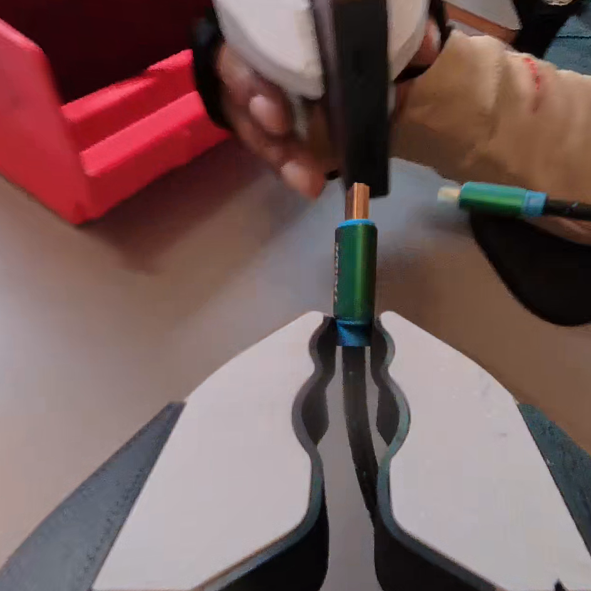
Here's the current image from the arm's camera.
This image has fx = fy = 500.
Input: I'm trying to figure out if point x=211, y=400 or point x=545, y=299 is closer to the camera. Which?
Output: The closer one is point x=211, y=400.
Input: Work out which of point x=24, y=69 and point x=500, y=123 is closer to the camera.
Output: Point x=24, y=69 is nearer.
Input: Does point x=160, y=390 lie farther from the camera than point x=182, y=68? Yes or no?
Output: no
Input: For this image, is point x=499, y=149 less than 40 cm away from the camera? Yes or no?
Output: yes
